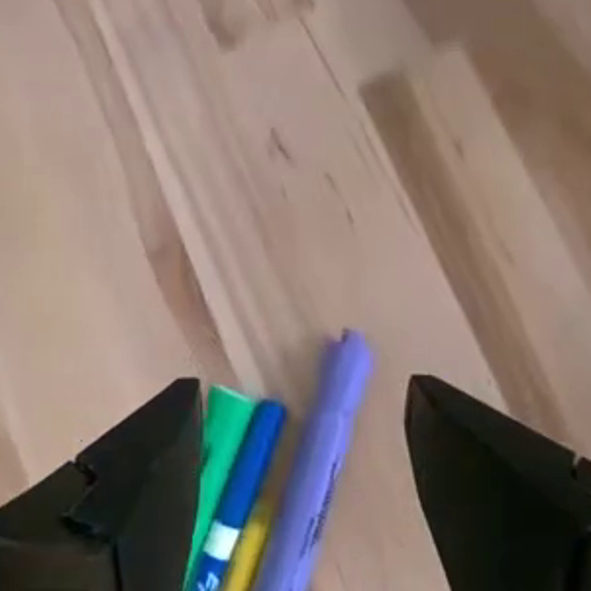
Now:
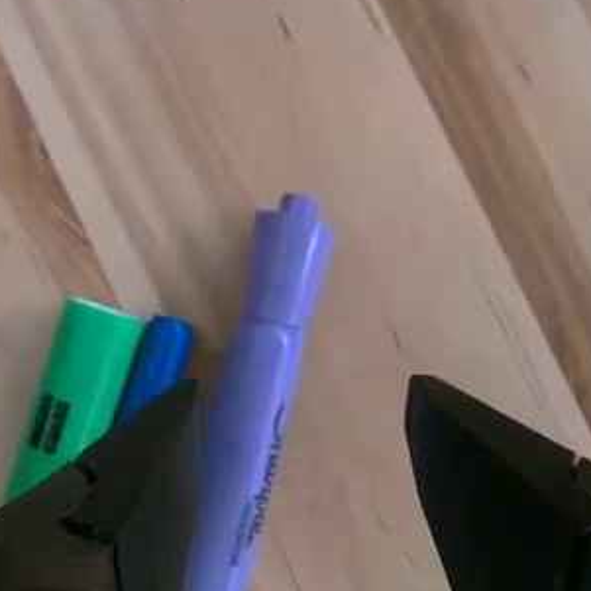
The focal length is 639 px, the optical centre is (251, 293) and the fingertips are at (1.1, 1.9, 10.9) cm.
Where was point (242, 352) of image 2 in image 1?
[314, 428]
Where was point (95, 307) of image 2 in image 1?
[227, 392]
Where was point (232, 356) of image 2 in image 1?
[308, 430]
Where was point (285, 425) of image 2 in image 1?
[337, 475]
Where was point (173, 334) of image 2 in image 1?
[273, 412]
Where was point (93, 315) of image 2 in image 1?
[226, 397]
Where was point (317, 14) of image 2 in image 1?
[371, 211]
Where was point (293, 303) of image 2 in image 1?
[347, 398]
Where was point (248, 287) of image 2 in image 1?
[320, 388]
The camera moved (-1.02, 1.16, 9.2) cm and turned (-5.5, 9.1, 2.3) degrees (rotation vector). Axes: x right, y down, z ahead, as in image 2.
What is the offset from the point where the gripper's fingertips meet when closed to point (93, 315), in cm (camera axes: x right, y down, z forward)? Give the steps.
In image 1: (226, 397)
Lens distortion: small
With the camera's turn undone = (226, 397) rotated by (5.5, -9.1, -2.3) degrees = (127, 339)
Shift in x = 127 - 93 = 34 px
Pixels from centre = 127 - 251 = -124 px
Depth = (focal length × move right - pixels from centre × move ahead) / shift = (639 × (-1.02) - (-124) × 9.2) / 34 = (-651.78 - (-1140.8)) / 34 = 489.02 / 34 = 14.4 cm
Right of the camera = (x - centre x) × depth / focal length = (93 - 251) × 14.4 / 639 = -3.6 cm
Down from the camera = (y - centre y) × depth / focal length = (315 - 293) × 14.4 / 639 = 0.5 cm
From the fingertips = (right, down, depth) - fingertips = (-3.6, 0.5, 14.4) - (1.1, 1.9, 10.9) = (-4.7, -1.4, 3.5) cm
Between the fingers? no
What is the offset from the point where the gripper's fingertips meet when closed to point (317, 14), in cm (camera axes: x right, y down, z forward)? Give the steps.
In image 1: (371, 211)
Lens distortion: small
With the camera's turn undone = (371, 211) rotated by (5.5, -9.1, -2.3) degrees = (265, 147)
Shift in y = 147 - 14 = 133 px
Pixels from centre = 147 - 293 = -146 px
Depth = (focal length × move down - pixels from centre × move ahead) / shift = (639 × 1.16 - (-146) × 9.2) / 133 = (741.24 - (-1343.2)) / 133 = 2084.44 / 133 = 15.7 cm
Right of the camera = (x - centre x) × depth / focal length = (317 - 251) × 15.7 / 639 = 1.6 cm
Down from the camera = (y - centre y) × depth / focal length = (14 - 293) × 15.7 / 639 = -6.9 cm
From the fingertips = (right, down, depth) - fingertips = (1.6, -6.9, 15.7) - (1.1, 1.9, 10.9) = (0.5, -8.8, 4.8) cm
Between the fingers? no
